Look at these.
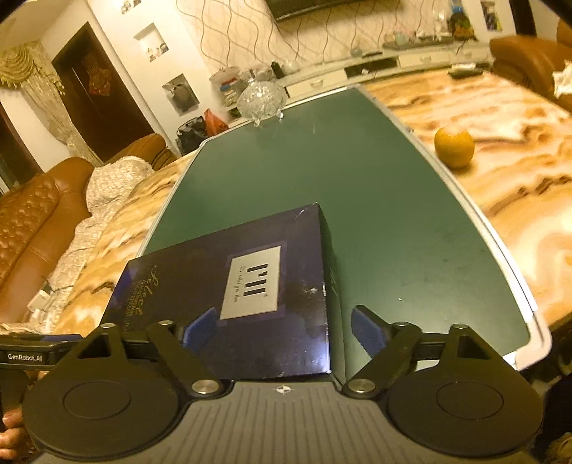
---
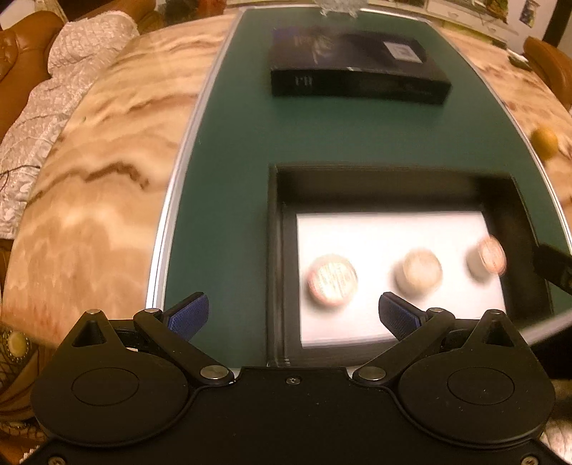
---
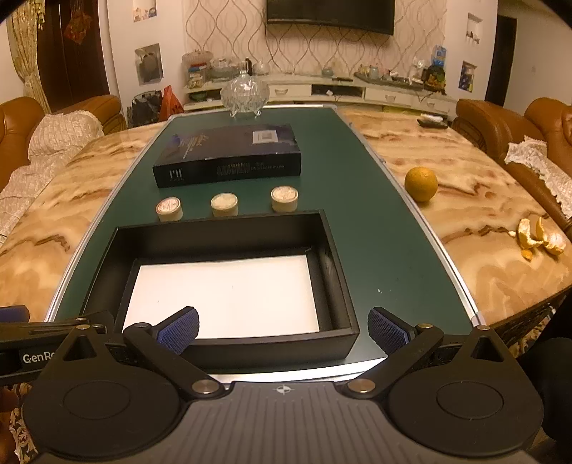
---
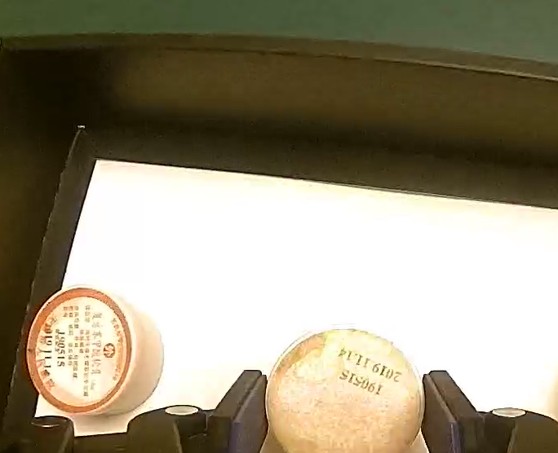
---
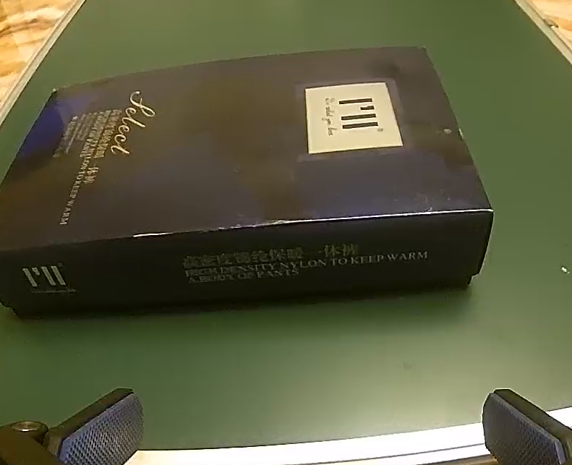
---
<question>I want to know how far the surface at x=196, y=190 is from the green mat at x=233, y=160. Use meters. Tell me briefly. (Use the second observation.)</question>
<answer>Roughly 0.056 meters.</answer>
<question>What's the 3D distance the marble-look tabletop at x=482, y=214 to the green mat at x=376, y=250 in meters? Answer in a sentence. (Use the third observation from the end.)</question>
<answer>My estimate is 0.307 meters.</answer>
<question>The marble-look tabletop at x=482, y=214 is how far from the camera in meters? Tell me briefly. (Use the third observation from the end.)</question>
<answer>About 0.436 meters from the camera.</answer>
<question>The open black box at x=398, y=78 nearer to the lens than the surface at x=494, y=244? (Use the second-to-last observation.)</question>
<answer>yes</answer>
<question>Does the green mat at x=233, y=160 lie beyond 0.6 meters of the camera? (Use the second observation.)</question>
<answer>no</answer>
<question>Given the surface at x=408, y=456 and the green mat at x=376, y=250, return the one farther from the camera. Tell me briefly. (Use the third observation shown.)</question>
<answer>The green mat at x=376, y=250.</answer>
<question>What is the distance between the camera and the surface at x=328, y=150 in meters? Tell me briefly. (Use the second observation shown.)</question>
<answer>Depth: 0.306 meters.</answer>
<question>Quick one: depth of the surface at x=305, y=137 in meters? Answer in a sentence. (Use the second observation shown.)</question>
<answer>That's 0.315 meters.</answer>
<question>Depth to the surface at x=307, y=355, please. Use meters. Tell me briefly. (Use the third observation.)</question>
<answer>Roughly 0.226 meters.</answer>
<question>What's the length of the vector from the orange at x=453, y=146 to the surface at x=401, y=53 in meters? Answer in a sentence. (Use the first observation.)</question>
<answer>I get 1.900 meters.</answer>
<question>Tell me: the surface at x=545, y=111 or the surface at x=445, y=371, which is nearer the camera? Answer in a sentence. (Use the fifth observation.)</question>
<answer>The surface at x=445, y=371 is closer to the camera.</answer>
